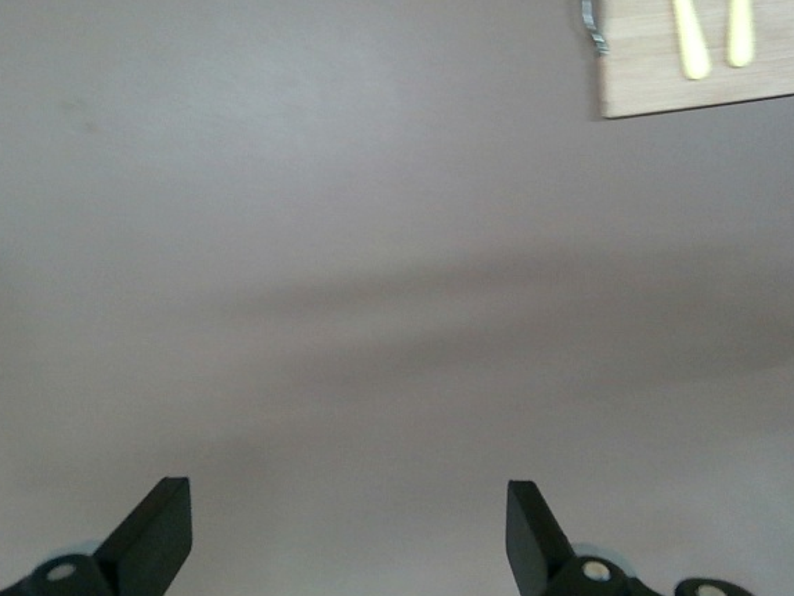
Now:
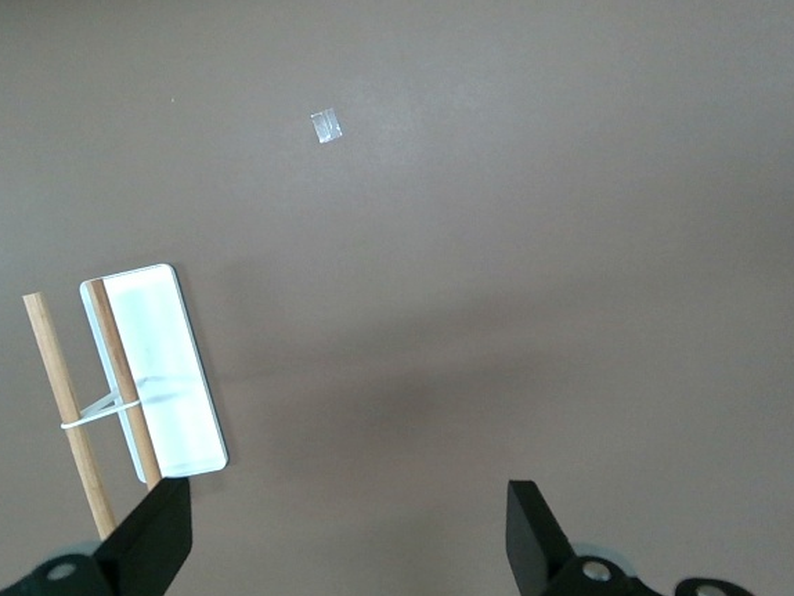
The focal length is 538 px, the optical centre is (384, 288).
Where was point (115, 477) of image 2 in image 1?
out of view
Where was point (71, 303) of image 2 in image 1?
out of view
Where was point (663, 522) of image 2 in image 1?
[411, 532]
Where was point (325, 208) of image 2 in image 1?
[70, 206]
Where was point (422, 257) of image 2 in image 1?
[177, 267]
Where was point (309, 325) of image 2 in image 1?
[51, 329]
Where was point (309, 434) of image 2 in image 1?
[51, 442]
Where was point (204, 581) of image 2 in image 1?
out of view
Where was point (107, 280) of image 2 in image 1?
out of view
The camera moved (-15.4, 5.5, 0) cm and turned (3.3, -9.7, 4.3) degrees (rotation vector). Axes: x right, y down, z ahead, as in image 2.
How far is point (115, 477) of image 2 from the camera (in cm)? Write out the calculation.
Match in image 1: out of view, so can't triangulate
Depth by eye ≈ 61.5 cm
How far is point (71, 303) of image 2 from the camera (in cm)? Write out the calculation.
Match in image 1: out of view, so can't triangulate
Depth by eye ≈ 58.5 cm
